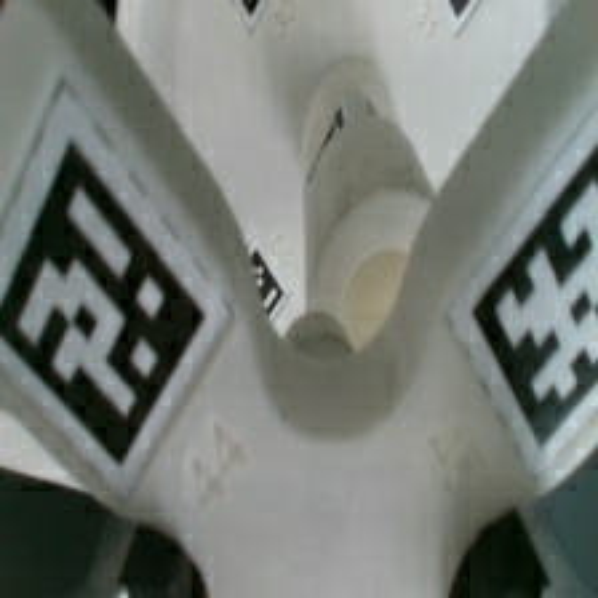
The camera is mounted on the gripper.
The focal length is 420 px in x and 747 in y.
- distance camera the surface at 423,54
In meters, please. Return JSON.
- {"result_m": 0.188}
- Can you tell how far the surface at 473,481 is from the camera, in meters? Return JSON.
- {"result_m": 0.069}
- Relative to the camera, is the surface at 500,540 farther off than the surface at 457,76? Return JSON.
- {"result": false}
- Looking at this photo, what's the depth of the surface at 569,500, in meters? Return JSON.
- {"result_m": 0.260}
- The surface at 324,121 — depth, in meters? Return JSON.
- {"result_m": 0.170}
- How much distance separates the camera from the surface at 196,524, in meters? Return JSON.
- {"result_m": 0.069}
